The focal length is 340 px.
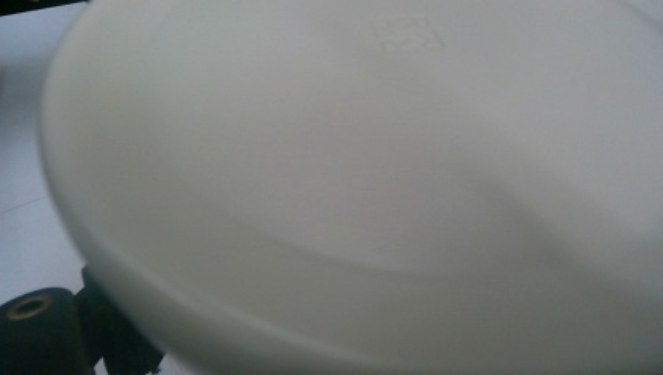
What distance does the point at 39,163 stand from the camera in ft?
0.72

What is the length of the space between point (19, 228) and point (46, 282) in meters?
0.04

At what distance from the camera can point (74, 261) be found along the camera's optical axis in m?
0.18

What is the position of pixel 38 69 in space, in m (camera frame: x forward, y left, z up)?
(0.272, 0.235, 0.096)

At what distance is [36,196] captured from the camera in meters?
0.20

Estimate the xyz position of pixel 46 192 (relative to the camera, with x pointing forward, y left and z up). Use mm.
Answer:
(206, 173, -3)

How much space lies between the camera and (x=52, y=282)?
0.17 metres

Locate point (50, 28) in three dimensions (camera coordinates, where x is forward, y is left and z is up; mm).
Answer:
(305, 253, 144)

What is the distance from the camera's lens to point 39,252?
0.18 metres

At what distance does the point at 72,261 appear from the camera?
17.9 cm

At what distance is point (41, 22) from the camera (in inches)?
12.21

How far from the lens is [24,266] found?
0.18 meters

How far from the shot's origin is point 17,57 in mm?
279
